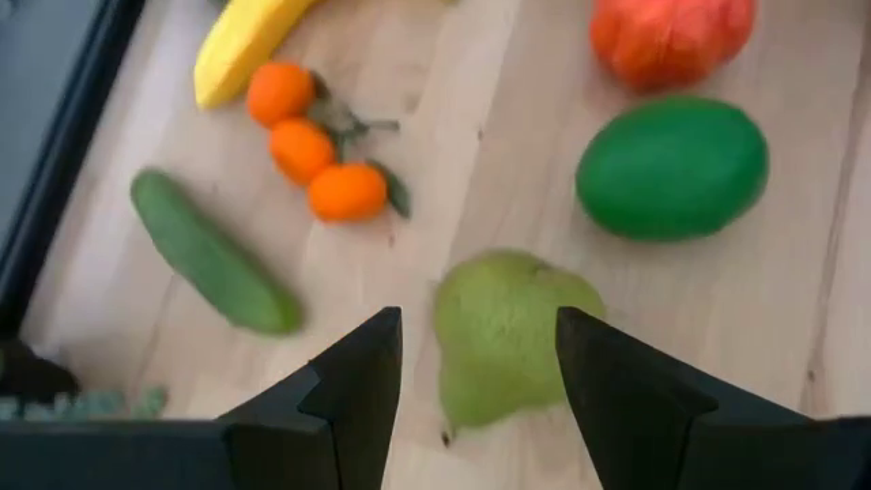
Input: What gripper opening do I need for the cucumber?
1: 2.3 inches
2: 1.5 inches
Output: 2
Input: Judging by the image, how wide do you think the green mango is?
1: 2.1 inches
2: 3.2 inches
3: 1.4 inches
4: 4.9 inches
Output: 2
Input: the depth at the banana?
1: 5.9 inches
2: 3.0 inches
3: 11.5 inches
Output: 3
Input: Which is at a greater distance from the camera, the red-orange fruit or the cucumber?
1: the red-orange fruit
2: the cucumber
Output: 2
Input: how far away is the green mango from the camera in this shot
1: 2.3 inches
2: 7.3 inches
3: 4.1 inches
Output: 2
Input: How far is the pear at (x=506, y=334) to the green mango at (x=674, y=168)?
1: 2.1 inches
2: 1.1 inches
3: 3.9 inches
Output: 3
